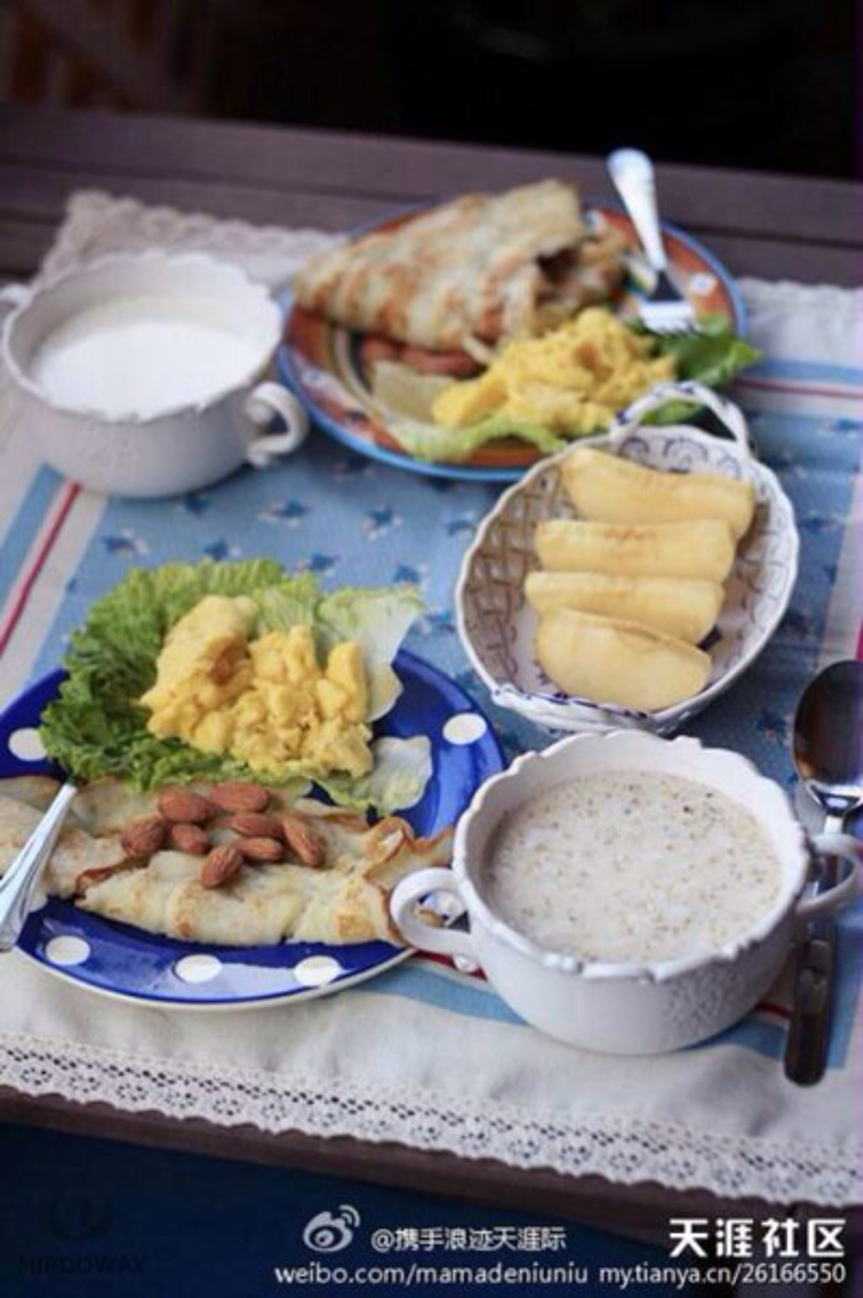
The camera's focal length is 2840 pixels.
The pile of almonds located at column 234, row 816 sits 3.9 ft from the camera.
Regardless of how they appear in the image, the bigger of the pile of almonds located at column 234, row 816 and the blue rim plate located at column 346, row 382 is the blue rim plate.
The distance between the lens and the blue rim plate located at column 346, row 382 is 4.7 ft.
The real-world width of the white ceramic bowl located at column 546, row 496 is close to 0.5 ft.
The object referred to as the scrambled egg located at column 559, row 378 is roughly 0.4 ft long.
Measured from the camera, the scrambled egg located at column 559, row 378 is 4.4 ft away.
